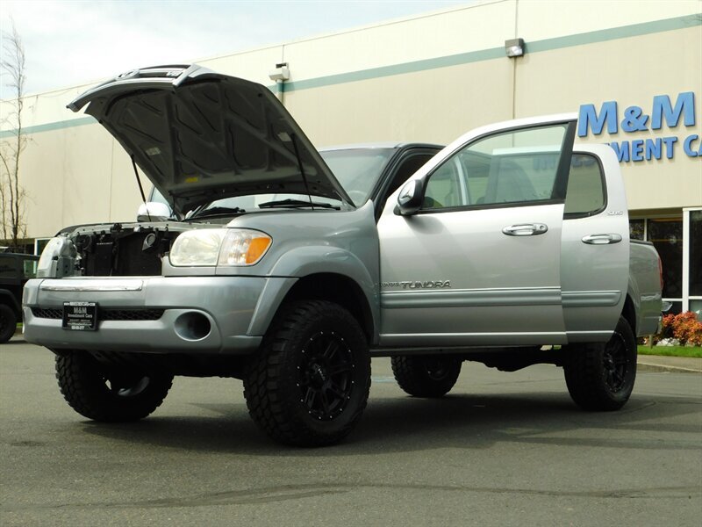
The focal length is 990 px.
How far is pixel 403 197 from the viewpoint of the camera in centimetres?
638

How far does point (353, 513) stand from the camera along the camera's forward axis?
417 cm

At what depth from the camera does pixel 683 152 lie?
20359 mm

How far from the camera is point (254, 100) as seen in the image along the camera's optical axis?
5859 mm

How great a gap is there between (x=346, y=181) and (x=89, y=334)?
2.14 meters

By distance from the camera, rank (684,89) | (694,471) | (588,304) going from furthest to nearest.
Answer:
(684,89)
(588,304)
(694,471)

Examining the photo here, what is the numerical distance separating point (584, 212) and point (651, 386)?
4.73 meters

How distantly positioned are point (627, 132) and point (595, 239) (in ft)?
49.6

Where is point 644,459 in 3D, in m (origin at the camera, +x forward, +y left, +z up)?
(5.66, -1.68, -1.12)

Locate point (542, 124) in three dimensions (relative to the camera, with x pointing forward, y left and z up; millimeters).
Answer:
(6770, -1309, 949)

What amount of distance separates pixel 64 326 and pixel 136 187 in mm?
27224

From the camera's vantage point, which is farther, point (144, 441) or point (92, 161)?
point (92, 161)

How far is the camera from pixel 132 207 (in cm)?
3266

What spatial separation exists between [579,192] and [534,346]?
49.2 inches

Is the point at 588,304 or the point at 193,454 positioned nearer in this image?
the point at 193,454

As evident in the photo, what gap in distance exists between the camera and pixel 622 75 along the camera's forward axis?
21.3 meters

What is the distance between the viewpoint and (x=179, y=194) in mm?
7090

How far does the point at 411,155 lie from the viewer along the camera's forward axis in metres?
7.16

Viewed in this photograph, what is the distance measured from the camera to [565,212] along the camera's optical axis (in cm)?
709

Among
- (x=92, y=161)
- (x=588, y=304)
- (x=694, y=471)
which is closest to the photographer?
(x=694, y=471)

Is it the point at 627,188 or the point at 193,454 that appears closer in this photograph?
the point at 193,454

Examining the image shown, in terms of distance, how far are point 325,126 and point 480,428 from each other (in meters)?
20.9

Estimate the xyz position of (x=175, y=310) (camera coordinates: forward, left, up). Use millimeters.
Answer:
(5379, 950, -255)
